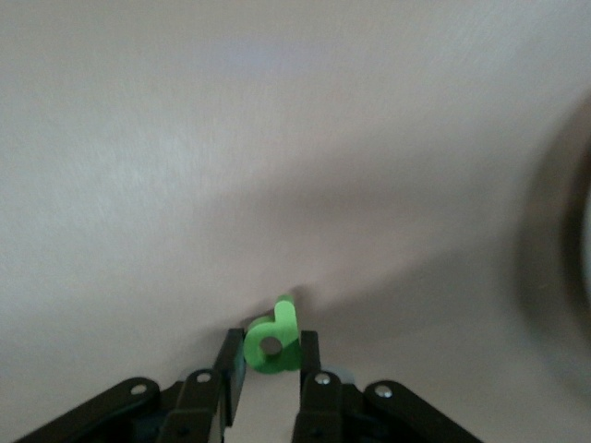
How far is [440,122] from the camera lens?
0.164 meters

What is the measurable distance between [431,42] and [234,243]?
12.9cm

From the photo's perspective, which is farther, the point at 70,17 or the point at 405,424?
the point at 70,17

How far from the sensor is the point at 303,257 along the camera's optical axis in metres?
0.171

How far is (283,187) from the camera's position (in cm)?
16.7

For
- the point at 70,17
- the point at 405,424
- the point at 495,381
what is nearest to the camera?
the point at 405,424

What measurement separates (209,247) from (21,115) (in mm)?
104

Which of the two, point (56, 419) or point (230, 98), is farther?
point (230, 98)

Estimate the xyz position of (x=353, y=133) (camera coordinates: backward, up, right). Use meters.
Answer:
(-0.164, 0.041, 0.025)

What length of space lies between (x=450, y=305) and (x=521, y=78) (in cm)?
11.0

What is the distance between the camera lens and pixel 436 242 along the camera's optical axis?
6.72 inches

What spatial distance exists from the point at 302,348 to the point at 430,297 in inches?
2.86

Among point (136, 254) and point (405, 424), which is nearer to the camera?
point (405, 424)

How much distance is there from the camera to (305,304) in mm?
174

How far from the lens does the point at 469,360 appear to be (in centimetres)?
17.8

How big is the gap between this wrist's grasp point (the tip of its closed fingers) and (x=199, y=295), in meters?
0.045

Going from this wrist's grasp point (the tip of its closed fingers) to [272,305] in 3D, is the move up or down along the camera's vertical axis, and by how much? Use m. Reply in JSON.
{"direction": "up", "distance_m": 0.019}

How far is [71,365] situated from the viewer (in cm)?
17.5

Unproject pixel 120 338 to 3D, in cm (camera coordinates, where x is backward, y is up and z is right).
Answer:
(-17.4, -5.7, -8.7)

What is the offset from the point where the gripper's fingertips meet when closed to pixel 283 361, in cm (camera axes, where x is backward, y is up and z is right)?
(0.5, -0.2, 0.5)

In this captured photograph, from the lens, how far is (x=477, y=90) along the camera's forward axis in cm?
16.2

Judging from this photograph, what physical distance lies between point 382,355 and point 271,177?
103 mm

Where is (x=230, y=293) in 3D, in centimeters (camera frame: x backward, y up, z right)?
(-17.3, -3.4, -3.3)

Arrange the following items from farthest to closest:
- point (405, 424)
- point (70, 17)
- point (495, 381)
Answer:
1. point (495, 381)
2. point (70, 17)
3. point (405, 424)

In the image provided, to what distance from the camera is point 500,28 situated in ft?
0.523

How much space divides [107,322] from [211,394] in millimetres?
92

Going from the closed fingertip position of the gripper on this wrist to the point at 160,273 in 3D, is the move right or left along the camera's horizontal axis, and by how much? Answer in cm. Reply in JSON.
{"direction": "left", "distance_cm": 5.5}
